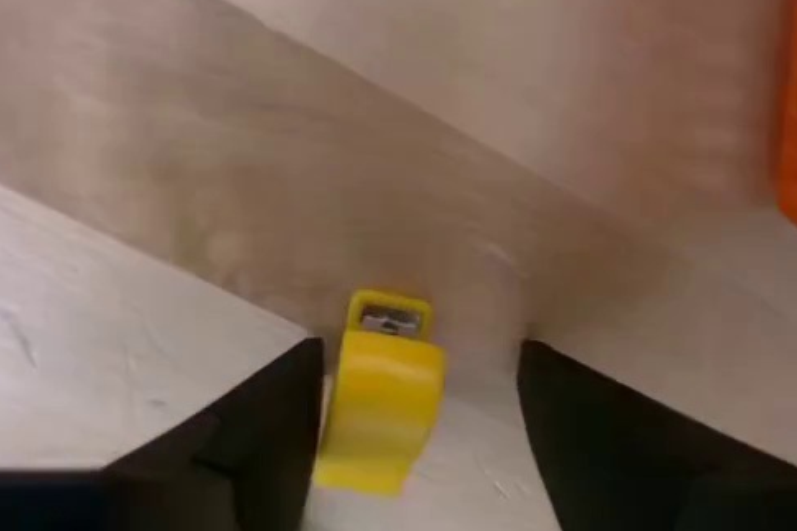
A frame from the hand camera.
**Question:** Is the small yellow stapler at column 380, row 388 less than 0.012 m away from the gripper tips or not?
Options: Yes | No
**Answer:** No

